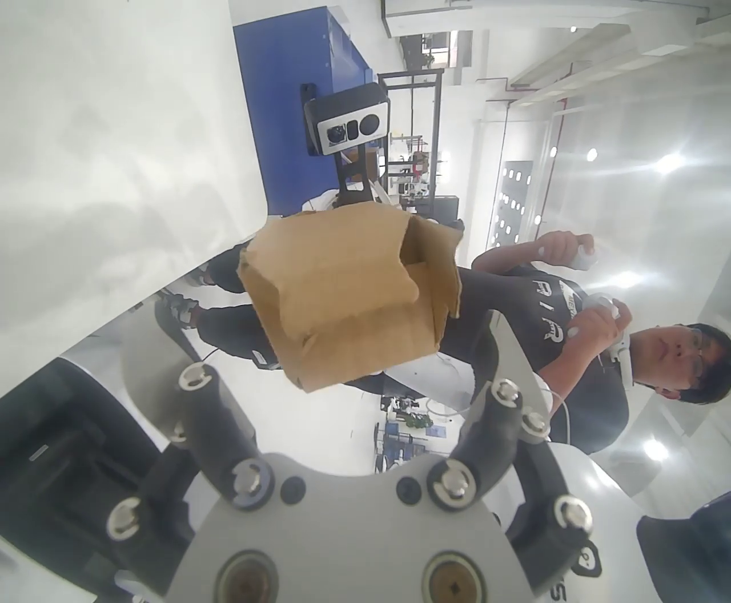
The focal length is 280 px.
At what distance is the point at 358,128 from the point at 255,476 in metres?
0.248

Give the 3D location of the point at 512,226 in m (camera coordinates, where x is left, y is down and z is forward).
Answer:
(-4.064, -1.911, 6.929)

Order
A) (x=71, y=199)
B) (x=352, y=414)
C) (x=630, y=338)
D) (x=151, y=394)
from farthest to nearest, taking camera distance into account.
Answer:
(x=352, y=414)
(x=630, y=338)
(x=71, y=199)
(x=151, y=394)

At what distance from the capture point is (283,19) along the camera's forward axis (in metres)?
0.507

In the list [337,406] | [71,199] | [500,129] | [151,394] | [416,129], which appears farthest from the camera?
[500,129]

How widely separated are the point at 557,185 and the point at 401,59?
4582 millimetres

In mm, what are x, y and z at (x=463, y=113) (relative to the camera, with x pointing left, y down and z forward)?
(-2575, -4460, 6293)

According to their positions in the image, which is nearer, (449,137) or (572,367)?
(572,367)

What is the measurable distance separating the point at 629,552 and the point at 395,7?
6.962 m

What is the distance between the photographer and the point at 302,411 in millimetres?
2672

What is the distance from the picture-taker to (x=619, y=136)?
427.1cm

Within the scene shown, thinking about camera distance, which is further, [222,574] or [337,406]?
[337,406]

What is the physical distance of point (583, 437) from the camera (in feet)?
2.003

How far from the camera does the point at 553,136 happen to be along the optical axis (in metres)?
6.005

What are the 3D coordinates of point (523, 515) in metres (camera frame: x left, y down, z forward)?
(-0.046, 0.059, 0.071)

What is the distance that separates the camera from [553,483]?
0.233ft

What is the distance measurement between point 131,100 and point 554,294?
3.053ft

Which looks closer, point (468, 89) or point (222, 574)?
point (222, 574)

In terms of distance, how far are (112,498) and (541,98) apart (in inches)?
341.73

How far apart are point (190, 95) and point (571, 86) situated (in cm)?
758.9

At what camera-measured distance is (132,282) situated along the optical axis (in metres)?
0.328

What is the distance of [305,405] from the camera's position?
2724 mm

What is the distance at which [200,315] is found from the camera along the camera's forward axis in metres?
1.038
